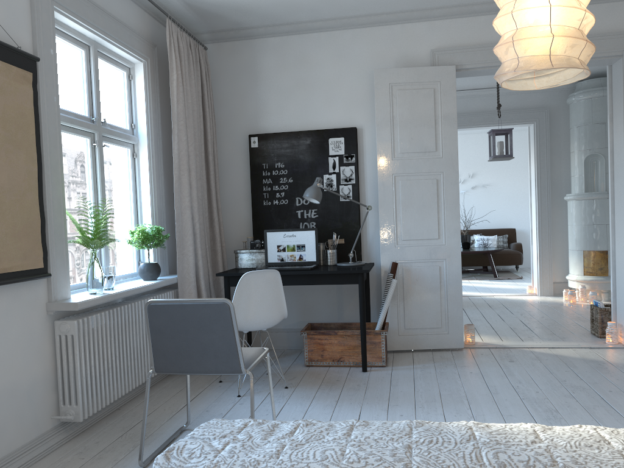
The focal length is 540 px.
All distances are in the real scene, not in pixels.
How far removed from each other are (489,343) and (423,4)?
2.86 m

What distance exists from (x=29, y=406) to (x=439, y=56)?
383 cm

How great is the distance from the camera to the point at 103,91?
3676 mm

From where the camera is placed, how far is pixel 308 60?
468 centimetres

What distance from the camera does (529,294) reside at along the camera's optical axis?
24.2ft

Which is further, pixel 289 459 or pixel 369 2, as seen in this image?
pixel 369 2

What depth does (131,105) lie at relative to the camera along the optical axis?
158 inches

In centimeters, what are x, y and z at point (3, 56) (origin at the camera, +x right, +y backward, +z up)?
(-144, -253, 88)

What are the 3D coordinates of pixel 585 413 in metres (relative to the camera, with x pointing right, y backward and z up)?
(1.51, -2.99, -0.94)

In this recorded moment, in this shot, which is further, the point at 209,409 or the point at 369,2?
the point at 369,2

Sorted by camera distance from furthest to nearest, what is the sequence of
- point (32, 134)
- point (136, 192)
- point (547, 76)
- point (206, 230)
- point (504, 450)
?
point (206, 230) → point (136, 192) → point (32, 134) → point (547, 76) → point (504, 450)

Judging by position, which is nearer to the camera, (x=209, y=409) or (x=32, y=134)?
(x=32, y=134)

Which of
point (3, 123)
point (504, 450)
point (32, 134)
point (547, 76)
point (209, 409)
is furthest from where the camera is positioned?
point (209, 409)

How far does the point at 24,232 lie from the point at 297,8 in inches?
109

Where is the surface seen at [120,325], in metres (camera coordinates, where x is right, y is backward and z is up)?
(-1.16, -3.29, -0.50)

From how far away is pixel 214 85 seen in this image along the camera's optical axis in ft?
15.9

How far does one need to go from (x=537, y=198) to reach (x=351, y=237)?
3771mm

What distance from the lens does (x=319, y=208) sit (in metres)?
4.67

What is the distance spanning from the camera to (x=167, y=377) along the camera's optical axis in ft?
13.3

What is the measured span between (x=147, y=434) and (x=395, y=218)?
2.53m

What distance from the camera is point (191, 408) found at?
10.9ft

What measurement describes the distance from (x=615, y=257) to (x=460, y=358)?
1.61 metres

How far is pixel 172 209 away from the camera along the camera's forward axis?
442cm
